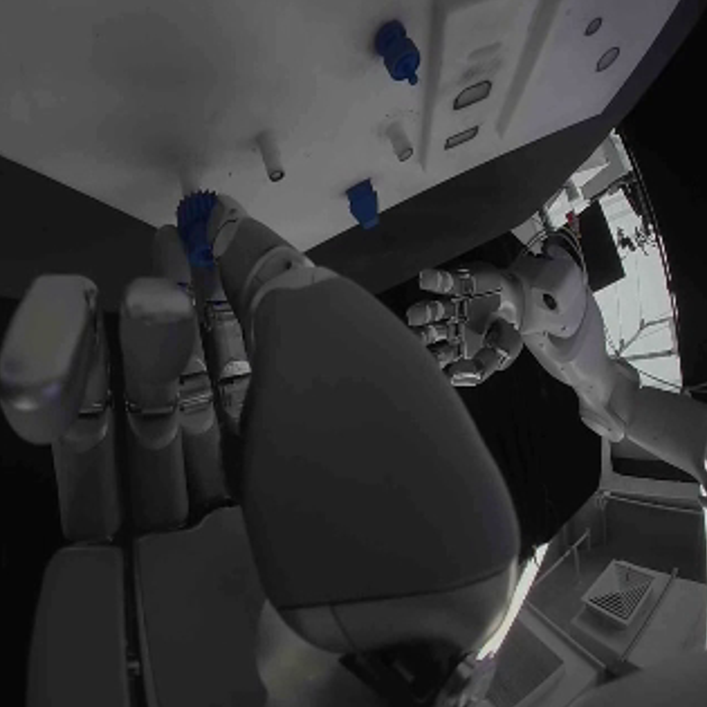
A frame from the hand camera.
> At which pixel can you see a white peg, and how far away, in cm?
<272, 162>, 11.9cm
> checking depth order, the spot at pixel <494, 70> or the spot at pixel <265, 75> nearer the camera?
It looks like the spot at pixel <265, 75> is nearer.
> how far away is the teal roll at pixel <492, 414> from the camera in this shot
I'd need a view that shows the teal roll, and this one doesn't.
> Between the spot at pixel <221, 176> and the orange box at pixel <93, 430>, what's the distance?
I don't see the orange box anywhere in the frame.
